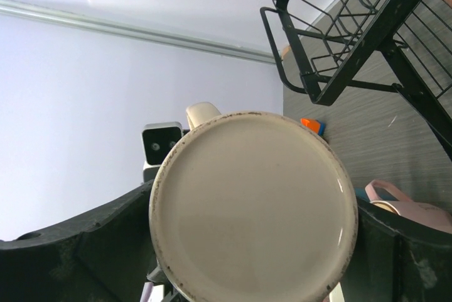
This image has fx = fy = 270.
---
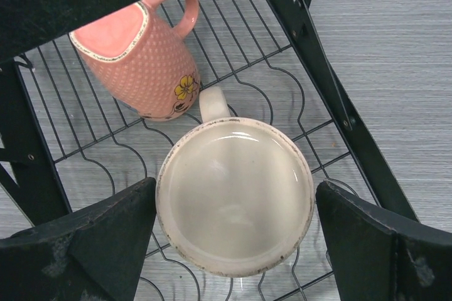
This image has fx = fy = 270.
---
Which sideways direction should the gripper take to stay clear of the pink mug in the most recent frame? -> right
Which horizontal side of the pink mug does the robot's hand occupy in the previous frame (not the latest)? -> left
